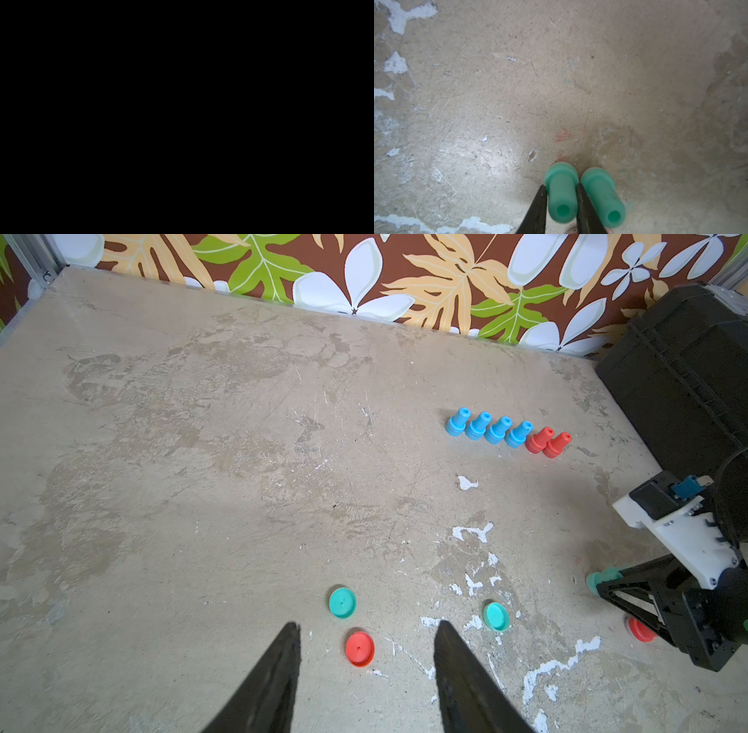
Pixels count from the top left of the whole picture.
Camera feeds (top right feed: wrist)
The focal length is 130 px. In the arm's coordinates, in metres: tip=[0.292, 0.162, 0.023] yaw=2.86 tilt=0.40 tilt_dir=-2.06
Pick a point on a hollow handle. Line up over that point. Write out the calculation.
Hollow handle: at (561, 200)
Spot straight below the gripper: (561, 191)
Offset right in the image ≈ -0.002 m
Offset up in the image ≈ 0.007 m (as if seen from straight overhead; perspective puts the point's pixel below the landing spot)
Image right, in the arm's axes = (cos(yaw), sin(yaw)) = (cos(2.86), sin(2.86)) = (-0.961, 0.278)
Image up, in the arm's axes = (-sin(yaw), cos(yaw)) = (-0.278, -0.961)
Move = offset right * image right + offset up * image up = -0.002 * (-0.961, 0.278) + 0.007 * (-0.278, -0.961) = (0.000, -0.007) m
Goal = tip + move = (0.292, 0.162) + (0.000, -0.007) = (0.292, 0.155) m
Distance to move = sqrt(0.000^2 + (-0.007)^2) = 0.007 m
Lined up before the move (within 0.02 m)? 0.007 < 0.02, so yes
